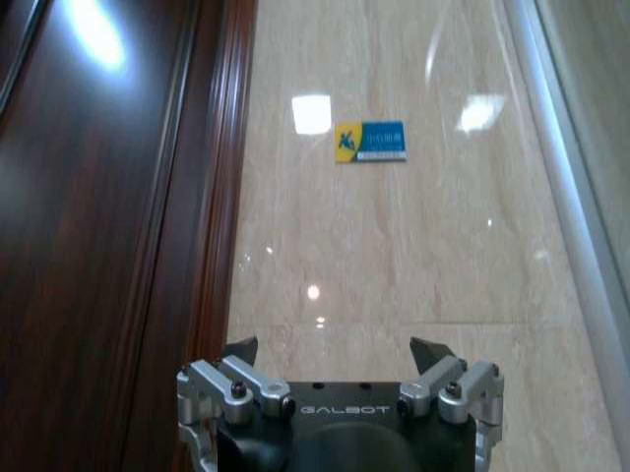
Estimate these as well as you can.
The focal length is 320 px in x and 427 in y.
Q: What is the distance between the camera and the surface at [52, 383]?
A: Around 21.8 inches.
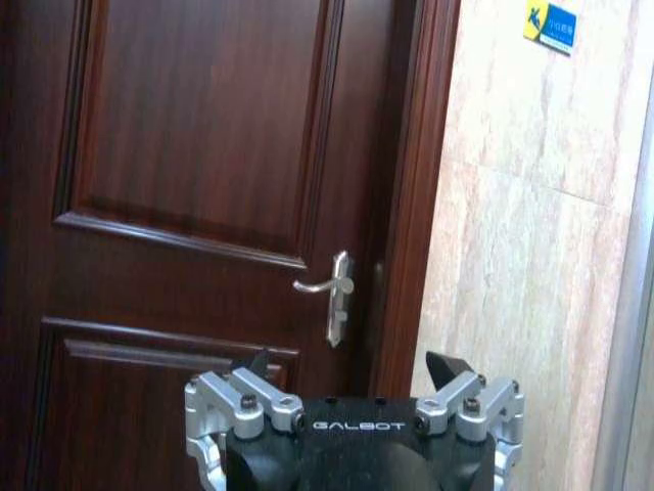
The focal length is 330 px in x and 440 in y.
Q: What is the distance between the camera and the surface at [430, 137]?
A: Around 24.0 inches.
